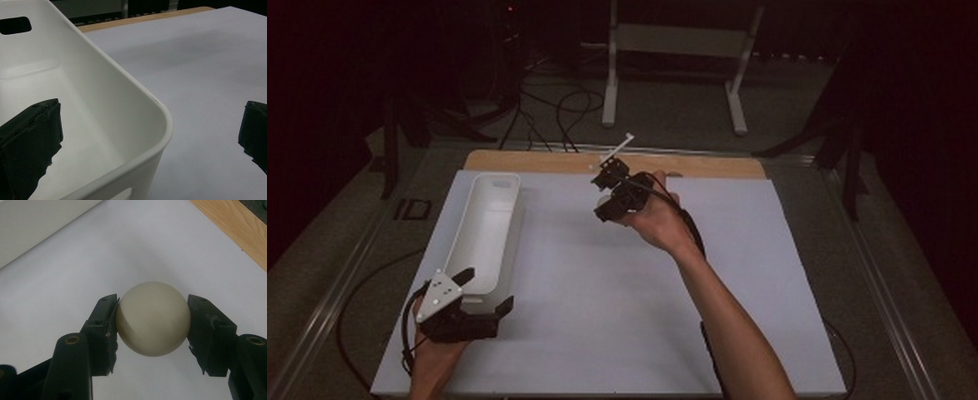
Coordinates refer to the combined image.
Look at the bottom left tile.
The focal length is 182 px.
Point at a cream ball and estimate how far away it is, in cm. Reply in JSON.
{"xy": [153, 317], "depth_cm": 8.8}
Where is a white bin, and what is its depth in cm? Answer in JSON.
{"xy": [16, 236], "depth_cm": 22.9}
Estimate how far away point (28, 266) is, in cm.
26.6
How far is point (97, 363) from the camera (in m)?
0.08
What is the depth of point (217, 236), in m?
0.30
